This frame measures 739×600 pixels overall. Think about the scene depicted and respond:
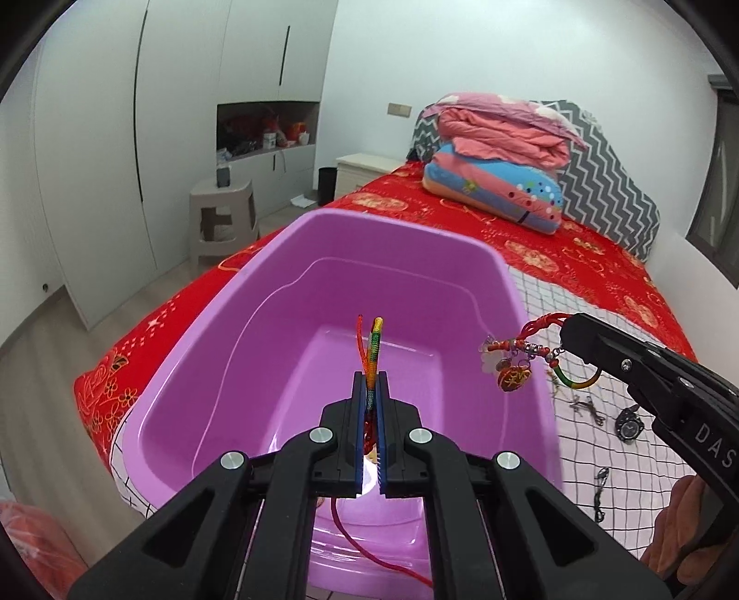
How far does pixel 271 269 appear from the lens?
262mm

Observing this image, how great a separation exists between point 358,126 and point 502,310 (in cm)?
215.2

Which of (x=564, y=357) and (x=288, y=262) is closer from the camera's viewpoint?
(x=288, y=262)

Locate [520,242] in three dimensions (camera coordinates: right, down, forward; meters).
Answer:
(0.562, -0.247, 0.933)

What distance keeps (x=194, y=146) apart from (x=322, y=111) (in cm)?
121.5

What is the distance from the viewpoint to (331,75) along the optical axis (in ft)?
5.42

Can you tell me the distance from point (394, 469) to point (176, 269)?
167.6 cm

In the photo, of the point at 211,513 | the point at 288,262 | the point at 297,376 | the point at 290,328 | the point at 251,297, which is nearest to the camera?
the point at 211,513

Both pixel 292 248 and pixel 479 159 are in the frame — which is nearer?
pixel 292 248

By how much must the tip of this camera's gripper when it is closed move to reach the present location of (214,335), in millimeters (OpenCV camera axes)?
(-113, -15, 53)

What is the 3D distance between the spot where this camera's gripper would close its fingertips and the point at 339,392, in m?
0.24

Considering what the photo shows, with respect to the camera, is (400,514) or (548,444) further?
(400,514)

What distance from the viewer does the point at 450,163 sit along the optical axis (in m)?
1.00

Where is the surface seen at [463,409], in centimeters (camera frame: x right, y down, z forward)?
(10.4, 11.3, 29.1)

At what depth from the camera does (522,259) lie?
807 mm

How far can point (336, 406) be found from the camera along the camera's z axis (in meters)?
0.10

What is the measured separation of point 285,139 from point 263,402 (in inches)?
85.62

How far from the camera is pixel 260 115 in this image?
1.69m

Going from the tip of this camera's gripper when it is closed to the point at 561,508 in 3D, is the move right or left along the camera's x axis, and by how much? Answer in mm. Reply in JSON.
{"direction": "right", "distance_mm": 46}

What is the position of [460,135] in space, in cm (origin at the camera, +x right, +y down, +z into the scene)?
(36.7, -70.7, 95.4)

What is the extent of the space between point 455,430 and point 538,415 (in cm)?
15.3

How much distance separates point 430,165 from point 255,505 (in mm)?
1225

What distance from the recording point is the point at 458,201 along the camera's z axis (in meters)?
1.11

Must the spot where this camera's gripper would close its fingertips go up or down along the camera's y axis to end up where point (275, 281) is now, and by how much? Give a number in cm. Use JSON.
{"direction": "up", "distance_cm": 6.2}

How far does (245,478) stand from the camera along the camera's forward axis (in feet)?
0.20

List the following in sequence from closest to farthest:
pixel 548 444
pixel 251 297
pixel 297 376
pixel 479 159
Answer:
pixel 548 444 < pixel 251 297 < pixel 297 376 < pixel 479 159

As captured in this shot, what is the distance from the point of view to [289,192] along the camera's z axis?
6.743 ft
